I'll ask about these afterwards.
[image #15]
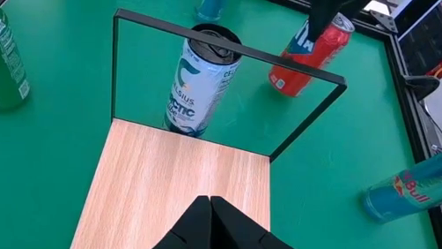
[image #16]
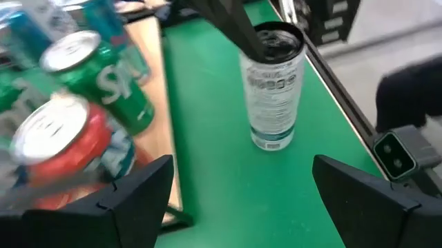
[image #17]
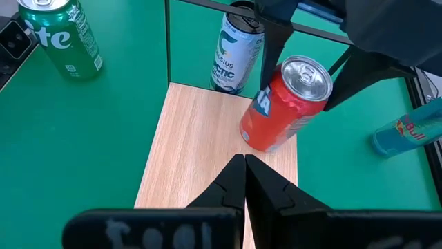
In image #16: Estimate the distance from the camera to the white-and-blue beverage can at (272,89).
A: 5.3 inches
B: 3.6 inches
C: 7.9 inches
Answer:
C: 7.9 inches
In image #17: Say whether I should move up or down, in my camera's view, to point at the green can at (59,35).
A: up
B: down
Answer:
A: up
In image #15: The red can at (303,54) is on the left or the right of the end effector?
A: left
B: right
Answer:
B: right
